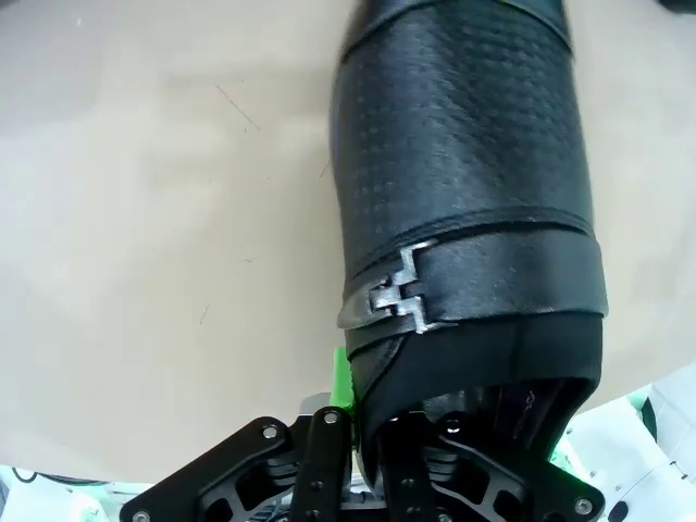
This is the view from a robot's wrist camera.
Question: Check whether the distance from the camera to the surface at (385,390) is below 200 millimeters. (Y/N)
Answer: Y

Question: distance from camera to the surface at (121,251), in mm? Roughly is fine. Just the number.
Answer: 160

Question: Tell me how far into the scene the shoe at (468,207) sits, measured from the camera. Give it in mm. Roughly is fine. Just the number.
Answer: 94

Question: Could you estimate how far the surface at (521,172) is from the camera, in mm? Roughly is fine. Just the number.
Answer: 93

Question: Estimate the camera's range to the surface at (237,124). Give it in mm. Roughly is fine. Just the number.
Answer: 148

